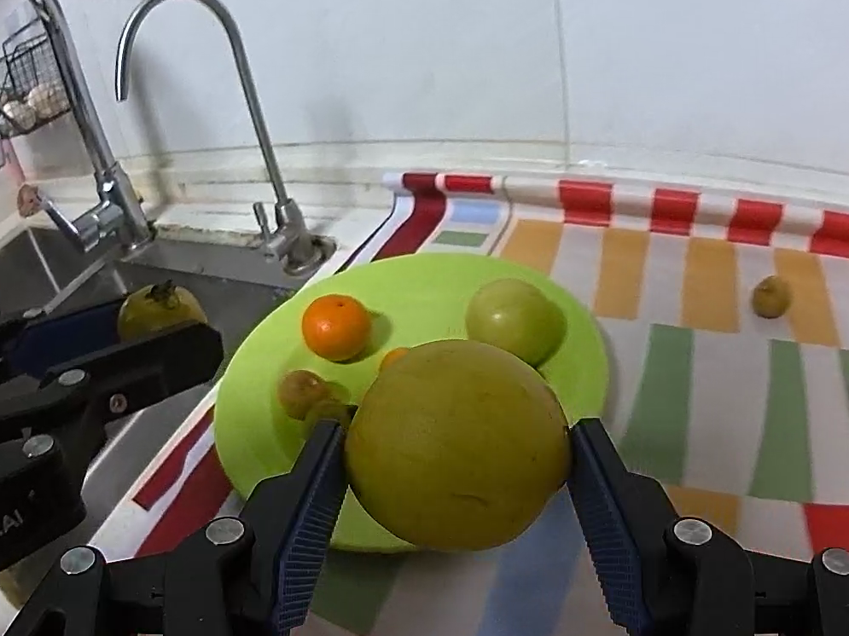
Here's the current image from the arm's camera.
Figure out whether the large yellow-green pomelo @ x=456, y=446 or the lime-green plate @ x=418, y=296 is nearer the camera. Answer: The large yellow-green pomelo
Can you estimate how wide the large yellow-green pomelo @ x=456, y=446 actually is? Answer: About 4.5 centimetres
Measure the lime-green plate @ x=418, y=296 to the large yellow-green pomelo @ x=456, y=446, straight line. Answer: About 25.4 centimetres
